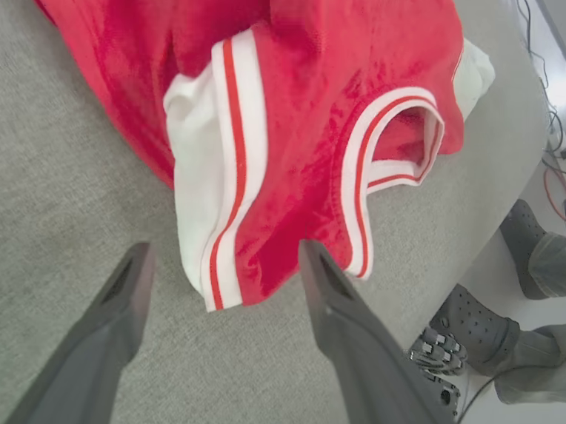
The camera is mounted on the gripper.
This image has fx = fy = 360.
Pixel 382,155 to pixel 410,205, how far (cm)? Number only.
5.4

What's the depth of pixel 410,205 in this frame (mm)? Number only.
292

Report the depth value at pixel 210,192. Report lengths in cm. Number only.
14.3

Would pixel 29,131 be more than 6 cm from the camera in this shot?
yes

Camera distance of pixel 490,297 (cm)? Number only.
91.8

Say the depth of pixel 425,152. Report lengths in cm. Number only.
27.2

